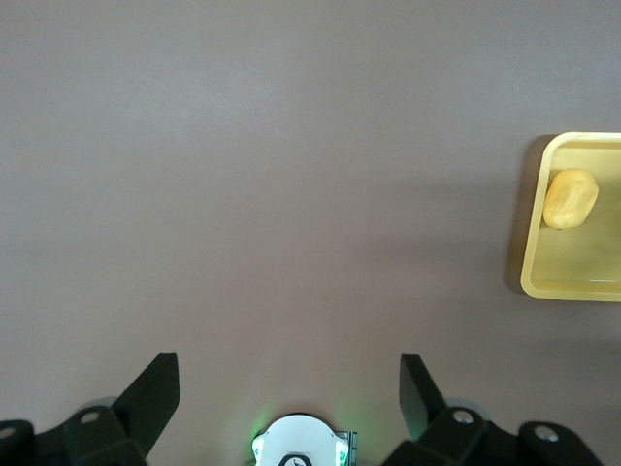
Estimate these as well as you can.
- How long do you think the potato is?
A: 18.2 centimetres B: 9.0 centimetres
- B
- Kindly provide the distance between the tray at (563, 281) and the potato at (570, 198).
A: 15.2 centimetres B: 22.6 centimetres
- A
